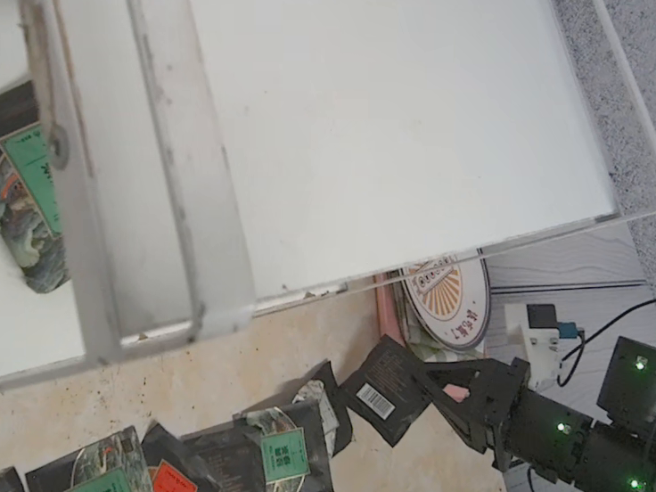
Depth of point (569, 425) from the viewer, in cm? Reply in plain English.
53.8 centimeters or so.
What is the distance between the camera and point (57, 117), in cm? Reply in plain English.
10.1 centimeters, roughly.
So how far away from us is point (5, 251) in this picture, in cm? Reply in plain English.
Its depth is about 24.4 centimeters.
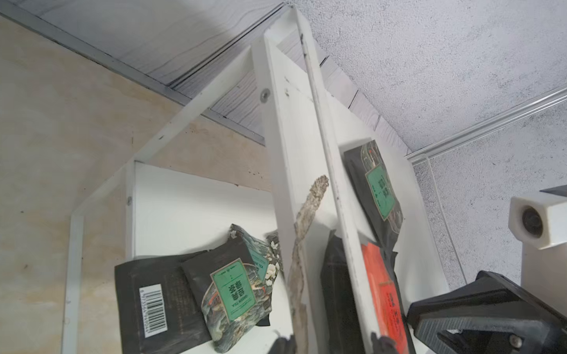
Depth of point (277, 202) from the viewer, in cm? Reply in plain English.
13.1 centimeters or so.
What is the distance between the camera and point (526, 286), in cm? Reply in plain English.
17.1 centimeters, roughly.
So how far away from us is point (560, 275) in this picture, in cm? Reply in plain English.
Its depth is about 14.3 centimeters.
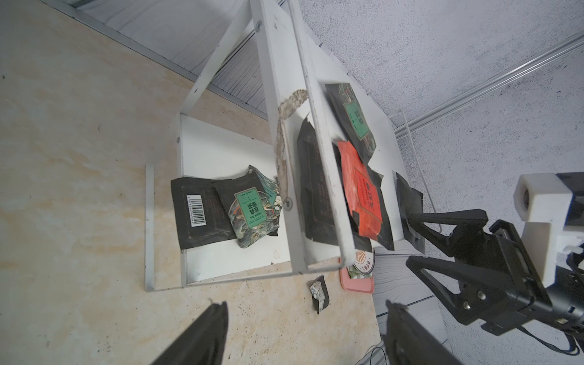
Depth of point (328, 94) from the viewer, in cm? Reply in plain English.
18.5 centimeters or so.
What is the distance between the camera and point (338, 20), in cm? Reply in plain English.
44.4 centimeters, roughly.
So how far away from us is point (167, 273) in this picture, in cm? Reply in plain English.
Its depth is about 33.8 centimeters.
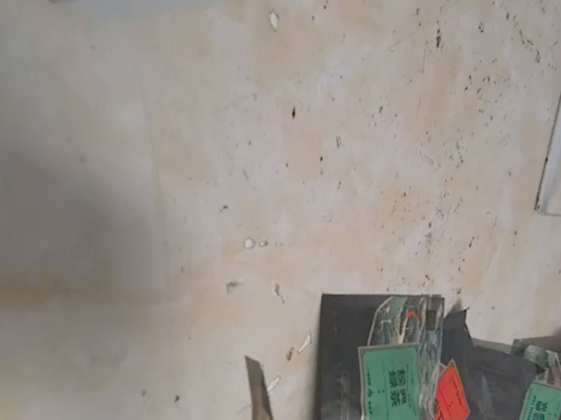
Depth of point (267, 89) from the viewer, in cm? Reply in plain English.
19.0 centimeters or so.
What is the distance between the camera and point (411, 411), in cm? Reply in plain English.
24.8 centimeters, roughly.
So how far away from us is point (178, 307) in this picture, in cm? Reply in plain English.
Its depth is about 17.2 centimeters.
